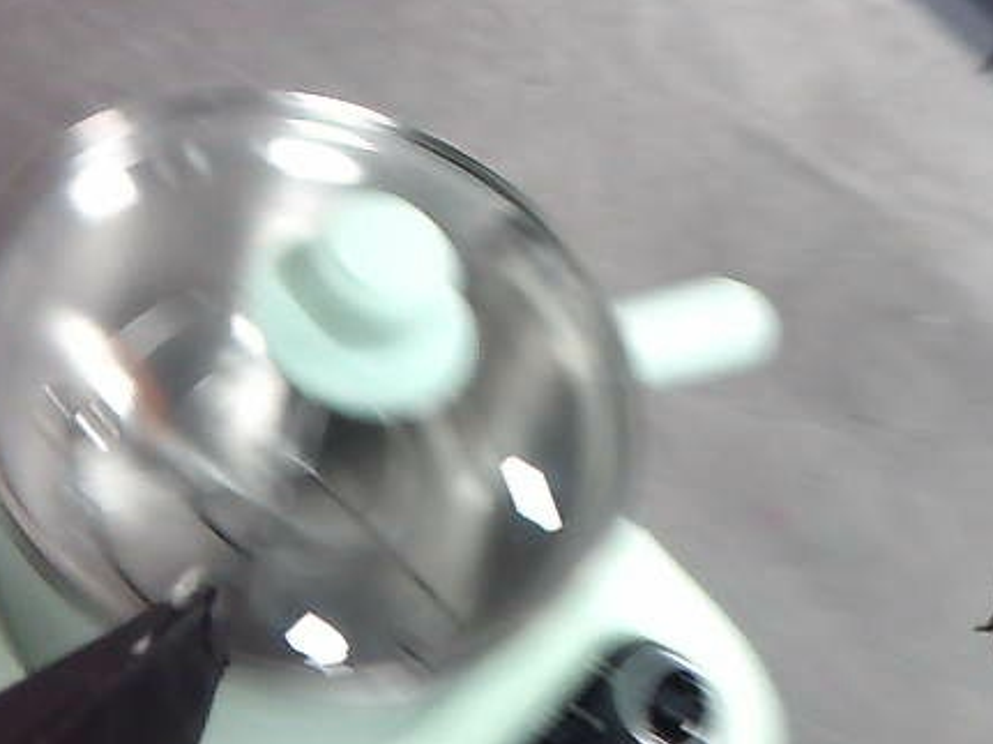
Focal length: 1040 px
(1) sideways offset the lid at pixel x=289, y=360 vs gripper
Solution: 7.1 centimeters left
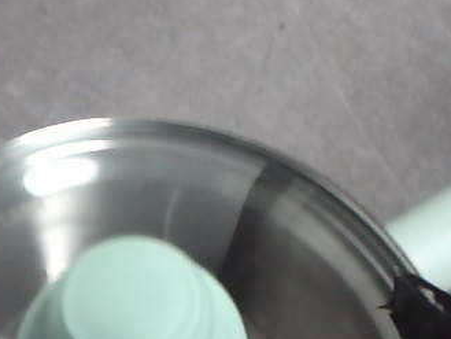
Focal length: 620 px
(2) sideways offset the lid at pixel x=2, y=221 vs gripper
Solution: 4.9 centimeters left
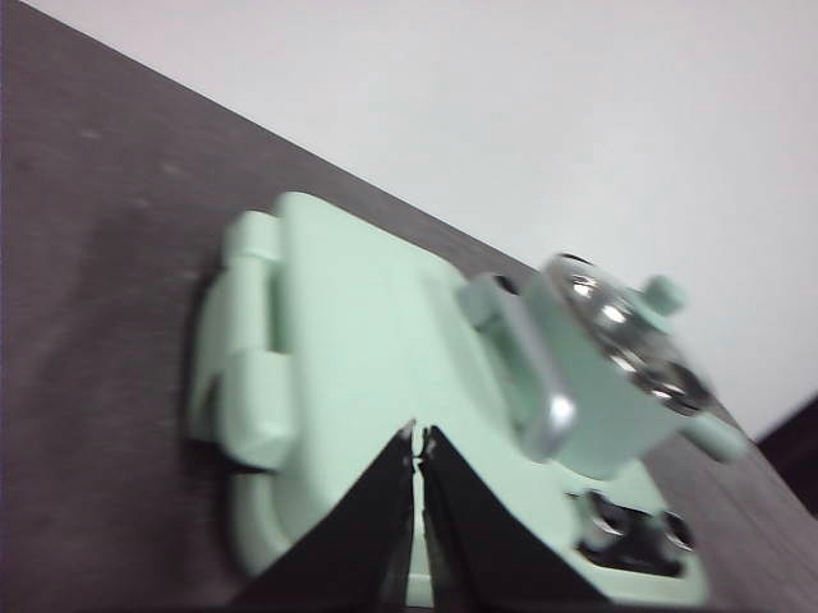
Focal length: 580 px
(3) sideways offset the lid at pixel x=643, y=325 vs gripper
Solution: 16.3 centimeters right
